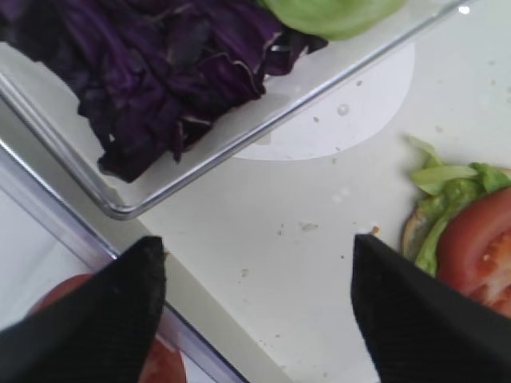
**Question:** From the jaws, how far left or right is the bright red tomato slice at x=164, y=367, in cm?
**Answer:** left: 4.6 cm

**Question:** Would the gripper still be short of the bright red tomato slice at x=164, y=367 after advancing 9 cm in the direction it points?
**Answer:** no

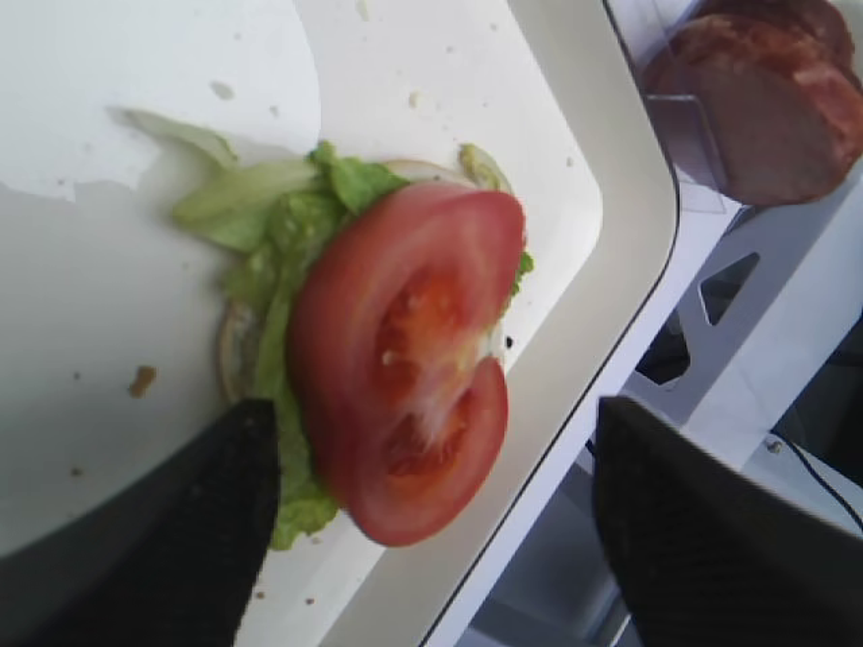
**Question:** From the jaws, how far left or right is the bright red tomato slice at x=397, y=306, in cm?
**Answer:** left: 0.8 cm

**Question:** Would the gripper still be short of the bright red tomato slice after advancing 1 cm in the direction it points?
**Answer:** yes

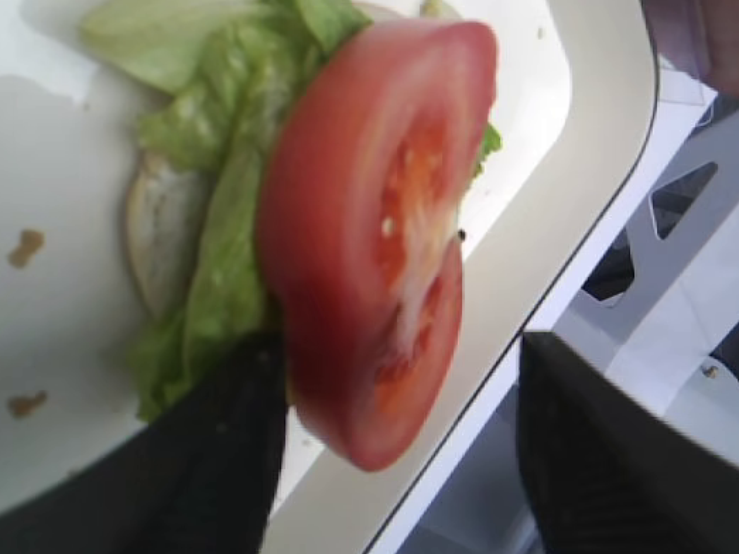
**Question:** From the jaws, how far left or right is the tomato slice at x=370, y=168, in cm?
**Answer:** left: 0.5 cm

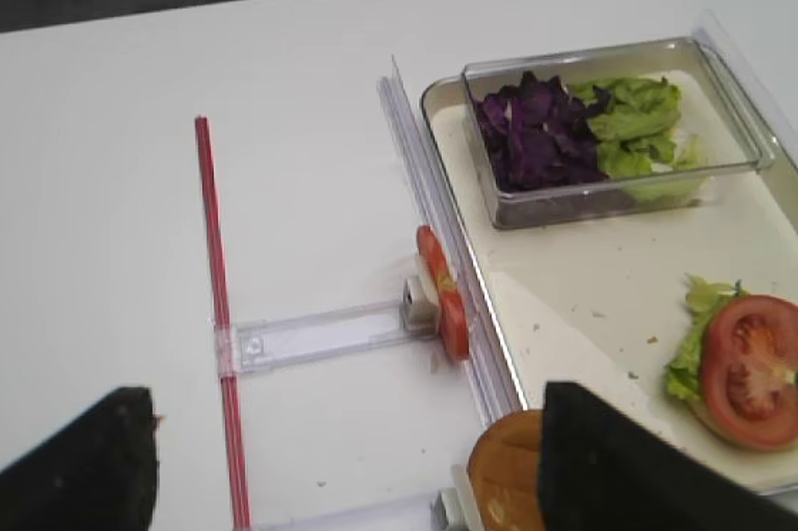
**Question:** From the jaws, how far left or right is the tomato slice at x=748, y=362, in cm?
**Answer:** right: 24.8 cm

